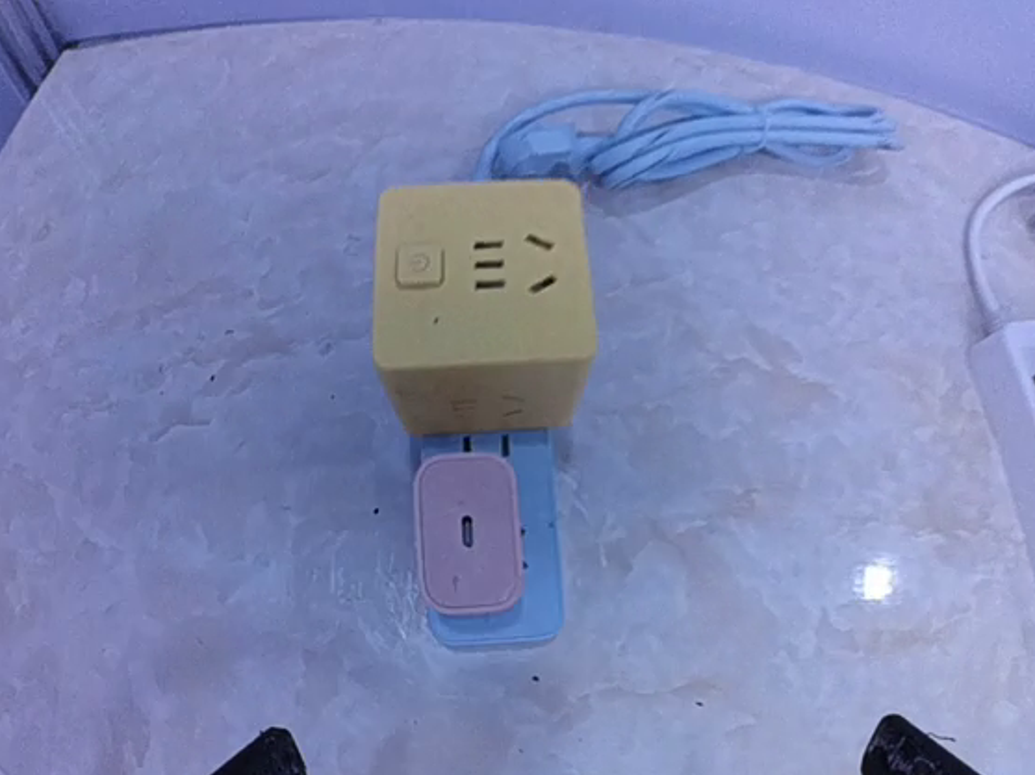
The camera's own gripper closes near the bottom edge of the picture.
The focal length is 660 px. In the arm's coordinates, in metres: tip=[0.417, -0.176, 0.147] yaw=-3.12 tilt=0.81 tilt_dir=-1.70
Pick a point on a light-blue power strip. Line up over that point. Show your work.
Light-blue power strip: pixel (518, 631)
Spot straight below the gripper: (524, 711)
Gap right in the image ≈ -0.003 m
Gap up in the image ≈ 0.028 m
Image right, in the arm's axes = (cos(yaw), sin(yaw)) = (cos(-3.12), sin(-3.12)) = (-1.000, -0.022)
Image up, in the arm's axes = (-sin(yaw), cos(yaw)) = (0.022, -1.000)
Move = gap right * image right + gap up * image up = -0.003 * (-1.000, -0.022) + 0.028 * (0.022, -1.000) = (0.004, -0.028) m
New position = tip + move = (0.417, -0.176) + (0.004, -0.028) = (0.421, -0.204) m
Distance to move = sqrt(0.004^2 + (-0.028)^2) = 0.028 m
Lined up to begin with (within 0.02 m)? 0.028 >= 0.02, so no
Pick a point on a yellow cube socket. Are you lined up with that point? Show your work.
Yellow cube socket: pixel (485, 338)
Spot straight below the gripper: (524, 711)
Gap right in the image ≈ -0.016 m
Gap up in the image ≈ 0.097 m
Image right, in the arm's axes = (cos(yaw), sin(yaw)) = (cos(-3.12), sin(-3.12)) = (-1.000, -0.022)
Image up, in the arm's axes = (-sin(yaw), cos(yaw)) = (0.022, -1.000)
Move = gap right * image right + gap up * image up = -0.016 * (-1.000, -0.022) + 0.097 * (0.022, -1.000) = (0.018, -0.097) m
New position = tip + move = (0.417, -0.176) + (0.018, -0.097) = (0.435, -0.273) m
Distance to move = sqrt(0.018^2 + (-0.097)^2) = 0.099 m
Lined up (within 0.02 m)? 0.099 >= 0.02, so no
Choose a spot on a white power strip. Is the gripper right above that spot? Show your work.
White power strip: pixel (1024, 371)
Spot straight below the gripper: (524, 711)
Gap right in the image ≈ 0.229 m
Gap up in the image ≈ 0.129 m
Image right, in the arm's axes = (cos(yaw), sin(yaw)) = (cos(-3.12), sin(-3.12)) = (-1.000, -0.022)
Image up, in the arm's axes = (-sin(yaw), cos(yaw)) = (0.022, -1.000)
Move = gap right * image right + gap up * image up = 0.229 * (-1.000, -0.022) + 0.129 * (0.022, -1.000) = (-0.226, -0.134) m
New position = tip + move = (0.417, -0.176) + (-0.226, -0.134) = (0.191, -0.310) m
Distance to move = sqrt((-0.226)^2 + (-0.134)^2) = 0.263 m
Lined up (within 0.02 m)? 0.263 >= 0.02, so no
